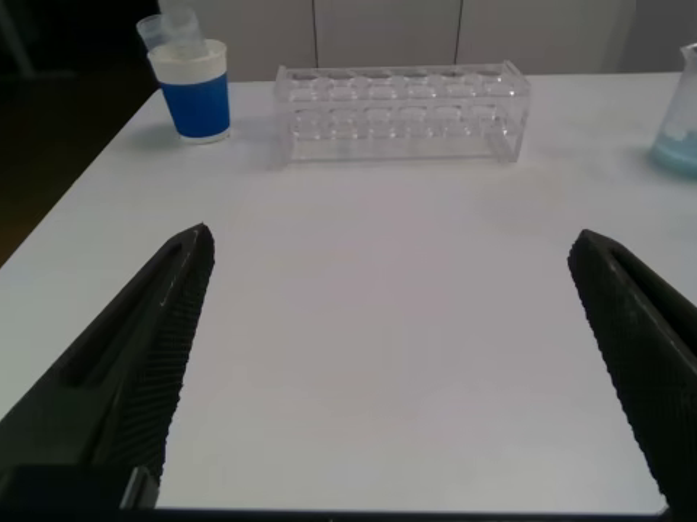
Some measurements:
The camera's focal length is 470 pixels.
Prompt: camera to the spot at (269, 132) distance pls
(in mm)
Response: Somewhere near 527 mm.

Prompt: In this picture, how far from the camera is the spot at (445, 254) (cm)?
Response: Estimated at 35.8 cm.

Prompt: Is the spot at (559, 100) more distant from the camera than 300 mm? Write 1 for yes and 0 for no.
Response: 1

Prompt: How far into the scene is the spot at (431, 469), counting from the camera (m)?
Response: Maybe 0.230 m.

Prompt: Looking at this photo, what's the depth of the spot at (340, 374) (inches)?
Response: The camera is 10.8 in from the spot at (340, 374).

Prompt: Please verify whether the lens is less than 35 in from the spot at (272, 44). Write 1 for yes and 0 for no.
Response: 0

